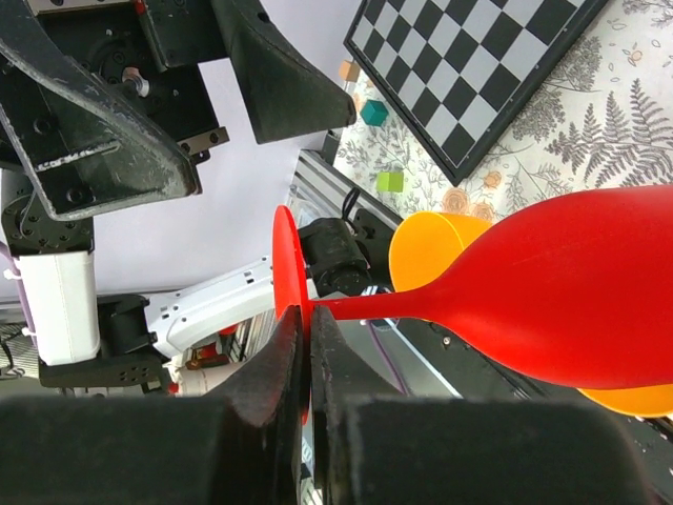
Could you tell me how far apart the spot located at x=429, y=250 and point x=299, y=65 really are? Answer in millimetres.
=> 208 millimetres
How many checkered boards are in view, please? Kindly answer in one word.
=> One
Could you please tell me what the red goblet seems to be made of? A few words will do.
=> Smooth, opaque plastic
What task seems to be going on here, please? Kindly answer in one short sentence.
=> A robot gripper is holding a red goblet by its stem.
Figure out whether point x=58, y=387 or the spot located at x=429, y=250 is nearer the camera.
=> the spot located at x=429, y=250
If I'm looking through this camera, how far away is point x=655, y=64? Answer in millimetres.
=> 375 millimetres
Please determine how far apart point x=19, y=104 and point x=58, y=387 are. Answer in millimetres.
=> 375 millimetres
